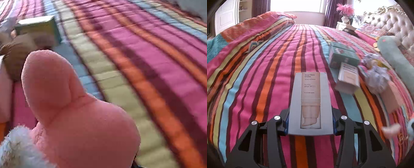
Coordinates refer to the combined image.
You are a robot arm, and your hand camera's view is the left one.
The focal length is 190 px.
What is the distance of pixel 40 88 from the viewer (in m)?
0.080

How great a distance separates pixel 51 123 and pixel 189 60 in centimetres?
23.4

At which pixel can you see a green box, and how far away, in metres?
[38,30], 0.298 metres

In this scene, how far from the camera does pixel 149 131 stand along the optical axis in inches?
6.52

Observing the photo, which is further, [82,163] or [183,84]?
[183,84]

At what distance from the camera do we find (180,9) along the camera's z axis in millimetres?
464

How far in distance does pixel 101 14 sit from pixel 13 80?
29.3 cm

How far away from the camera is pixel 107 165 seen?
2.92 inches

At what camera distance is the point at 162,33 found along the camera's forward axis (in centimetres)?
33.0

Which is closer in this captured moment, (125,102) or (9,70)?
(125,102)

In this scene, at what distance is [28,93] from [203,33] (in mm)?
356

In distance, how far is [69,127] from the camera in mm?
78

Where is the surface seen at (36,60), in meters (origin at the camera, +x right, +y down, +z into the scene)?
(-0.030, -0.011, 0.080)

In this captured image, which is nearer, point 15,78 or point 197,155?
point 197,155

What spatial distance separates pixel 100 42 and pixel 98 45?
0.015 m

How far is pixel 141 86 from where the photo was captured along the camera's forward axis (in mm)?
214

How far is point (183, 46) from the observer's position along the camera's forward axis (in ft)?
0.940

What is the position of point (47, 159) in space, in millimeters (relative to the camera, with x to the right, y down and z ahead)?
(-21, 30, 67)
